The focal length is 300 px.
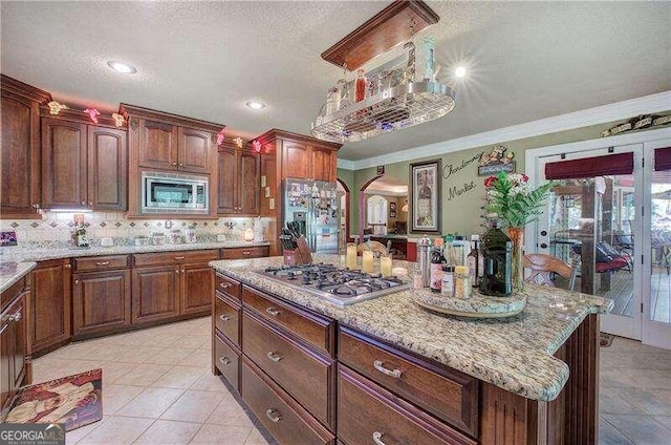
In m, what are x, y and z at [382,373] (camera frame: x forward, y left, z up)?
(1.03, -0.16, -0.52)

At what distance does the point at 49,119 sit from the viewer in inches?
118

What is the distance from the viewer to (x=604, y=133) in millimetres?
3248

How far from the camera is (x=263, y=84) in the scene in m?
2.72

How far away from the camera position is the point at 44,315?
2.71 metres

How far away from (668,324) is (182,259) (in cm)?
521

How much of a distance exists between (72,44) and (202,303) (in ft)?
9.23

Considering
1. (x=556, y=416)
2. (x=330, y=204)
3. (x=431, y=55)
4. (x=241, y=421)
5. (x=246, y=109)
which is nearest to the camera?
(x=556, y=416)

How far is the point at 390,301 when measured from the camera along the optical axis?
4.28ft

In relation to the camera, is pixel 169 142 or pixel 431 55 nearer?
pixel 431 55

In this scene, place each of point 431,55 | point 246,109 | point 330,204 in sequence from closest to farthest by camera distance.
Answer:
point 431,55
point 246,109
point 330,204

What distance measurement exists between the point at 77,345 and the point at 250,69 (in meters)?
3.14

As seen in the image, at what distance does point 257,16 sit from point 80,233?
312 cm

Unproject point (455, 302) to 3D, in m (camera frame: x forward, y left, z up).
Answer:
(1.08, -0.44, -0.29)

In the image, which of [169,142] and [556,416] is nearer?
[556,416]

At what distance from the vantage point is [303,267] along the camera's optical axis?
2105 millimetres

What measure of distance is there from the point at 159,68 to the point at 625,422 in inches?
164

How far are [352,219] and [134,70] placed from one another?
14.6 ft

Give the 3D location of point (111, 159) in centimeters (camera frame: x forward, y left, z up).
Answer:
(338, 254, 72)

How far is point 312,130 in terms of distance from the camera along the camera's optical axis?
2.07m

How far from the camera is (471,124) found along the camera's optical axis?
3770 millimetres

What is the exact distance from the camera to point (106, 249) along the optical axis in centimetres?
322
